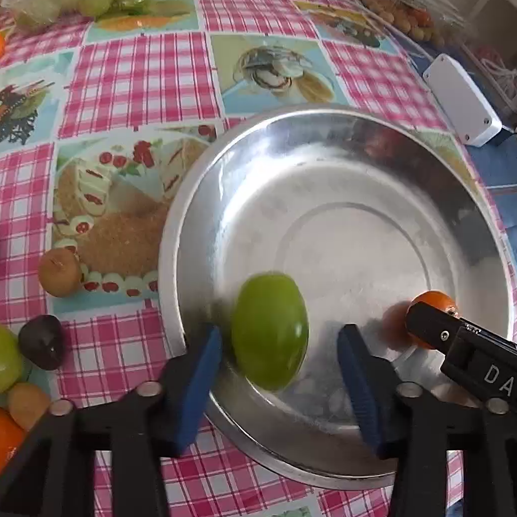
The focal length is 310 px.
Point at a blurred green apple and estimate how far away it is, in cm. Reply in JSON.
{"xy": [269, 331], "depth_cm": 12.7}
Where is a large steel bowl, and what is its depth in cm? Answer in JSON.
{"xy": [371, 147], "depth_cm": 21.2}
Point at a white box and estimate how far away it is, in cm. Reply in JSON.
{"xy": [464, 100], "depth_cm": 26.9}
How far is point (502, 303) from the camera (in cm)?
17.8
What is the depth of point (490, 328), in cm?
17.8
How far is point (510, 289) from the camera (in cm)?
17.9
